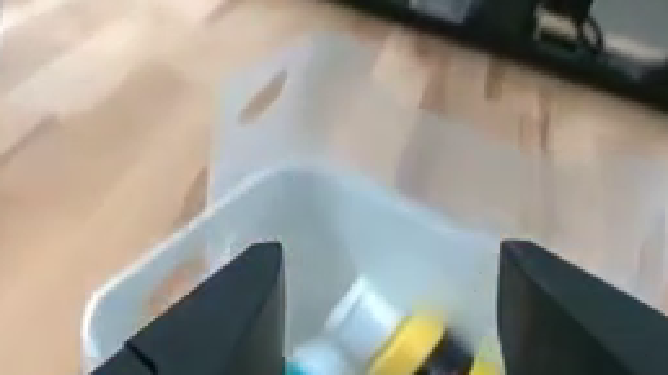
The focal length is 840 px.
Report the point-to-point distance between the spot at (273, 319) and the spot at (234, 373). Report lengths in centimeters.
1.6

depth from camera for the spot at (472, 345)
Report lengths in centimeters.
31.5

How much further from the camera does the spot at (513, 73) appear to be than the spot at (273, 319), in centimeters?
60.5

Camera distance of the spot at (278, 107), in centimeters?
42.8

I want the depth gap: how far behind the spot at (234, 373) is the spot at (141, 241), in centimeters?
31.0

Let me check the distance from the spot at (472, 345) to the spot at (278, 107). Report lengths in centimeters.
17.0

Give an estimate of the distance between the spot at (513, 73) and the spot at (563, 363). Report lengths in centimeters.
62.9

